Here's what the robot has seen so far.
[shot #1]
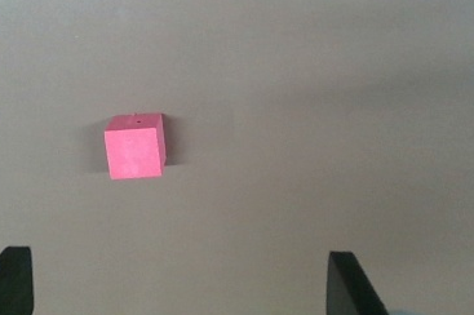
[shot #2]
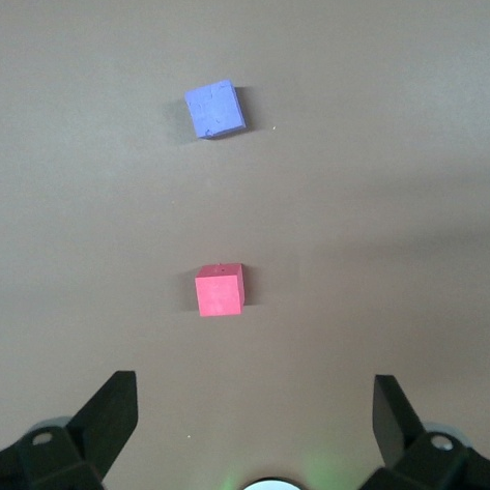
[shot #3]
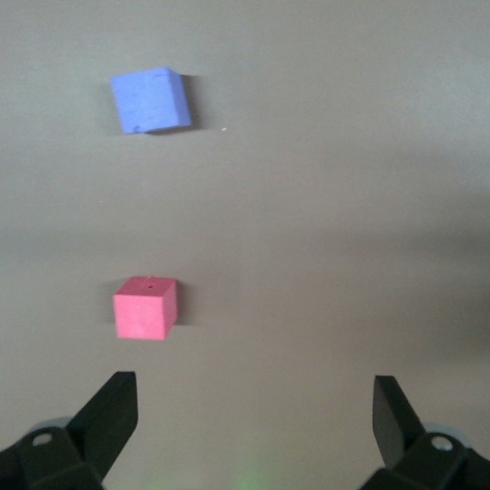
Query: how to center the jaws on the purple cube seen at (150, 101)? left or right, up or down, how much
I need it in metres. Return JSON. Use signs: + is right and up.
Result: {"right_m": -0.126, "up_m": 0.191}
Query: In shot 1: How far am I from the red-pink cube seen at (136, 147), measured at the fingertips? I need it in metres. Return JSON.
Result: {"value_m": 0.410}
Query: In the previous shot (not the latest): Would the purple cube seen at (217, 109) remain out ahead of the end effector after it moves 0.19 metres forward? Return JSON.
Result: {"value": true}
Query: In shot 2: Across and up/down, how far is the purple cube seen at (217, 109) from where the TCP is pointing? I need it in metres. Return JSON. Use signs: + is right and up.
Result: {"right_m": -0.072, "up_m": 0.205}
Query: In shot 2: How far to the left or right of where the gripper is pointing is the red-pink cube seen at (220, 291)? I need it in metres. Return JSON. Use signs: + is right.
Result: {"right_m": -0.075}
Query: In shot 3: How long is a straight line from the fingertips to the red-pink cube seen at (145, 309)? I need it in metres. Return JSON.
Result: {"value_m": 0.359}
